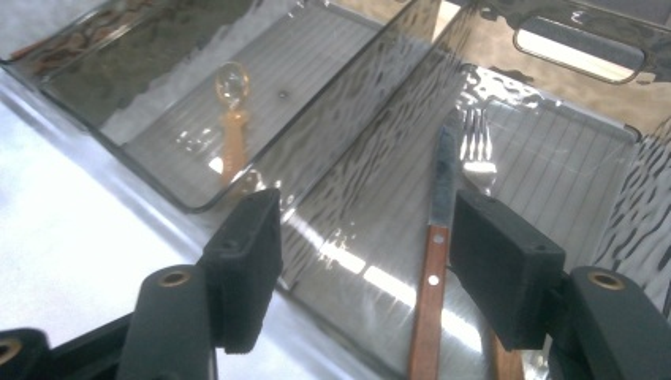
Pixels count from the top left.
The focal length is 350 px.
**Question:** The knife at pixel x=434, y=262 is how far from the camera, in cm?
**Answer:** ~22 cm.

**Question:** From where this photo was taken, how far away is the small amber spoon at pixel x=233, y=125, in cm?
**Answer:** ~28 cm.

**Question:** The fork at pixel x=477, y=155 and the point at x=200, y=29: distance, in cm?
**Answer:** ~25 cm.

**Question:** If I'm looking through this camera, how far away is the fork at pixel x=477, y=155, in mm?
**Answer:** ~260 mm.

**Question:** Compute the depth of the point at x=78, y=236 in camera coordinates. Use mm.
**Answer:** ~247 mm.

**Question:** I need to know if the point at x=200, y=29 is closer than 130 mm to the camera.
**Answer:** No.

